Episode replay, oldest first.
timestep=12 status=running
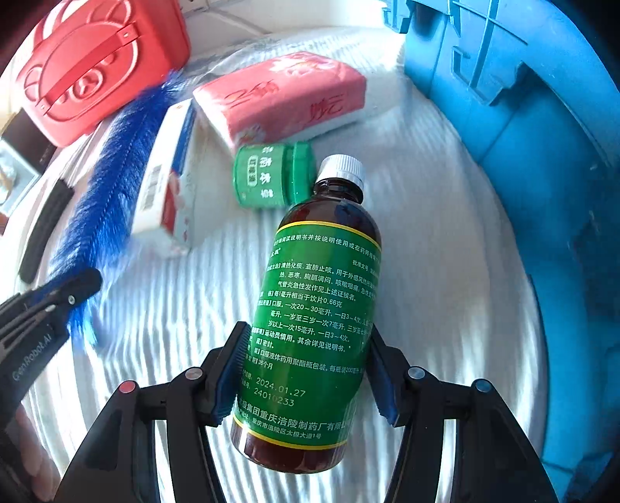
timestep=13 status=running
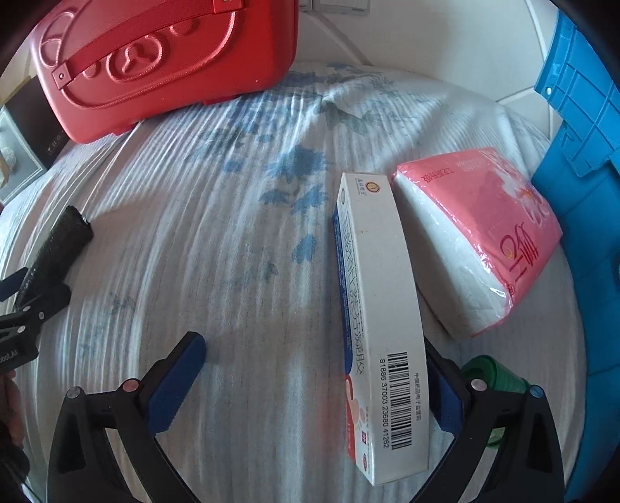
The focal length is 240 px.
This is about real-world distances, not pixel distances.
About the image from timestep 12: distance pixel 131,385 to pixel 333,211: 0.103 m
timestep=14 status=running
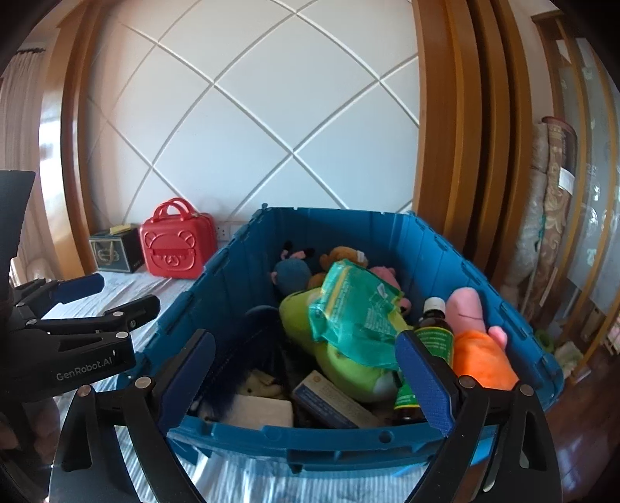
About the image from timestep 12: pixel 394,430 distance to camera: 0.101 m
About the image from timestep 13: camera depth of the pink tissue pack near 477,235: 0.078 m
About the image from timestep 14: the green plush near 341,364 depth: 0.213 m
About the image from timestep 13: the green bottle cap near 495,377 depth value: 0.074 m
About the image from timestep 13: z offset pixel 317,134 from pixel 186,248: 0.043 m
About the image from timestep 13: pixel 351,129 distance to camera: 0.177 m
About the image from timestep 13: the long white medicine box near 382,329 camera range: 0.075 m
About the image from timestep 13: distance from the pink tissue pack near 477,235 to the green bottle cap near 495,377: 0.066 m
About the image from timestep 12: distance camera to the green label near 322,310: 0.080 m
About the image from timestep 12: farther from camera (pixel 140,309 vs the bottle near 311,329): pixel 140,309
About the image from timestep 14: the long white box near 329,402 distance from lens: 0.224 m
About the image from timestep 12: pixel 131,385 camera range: 0.059 m
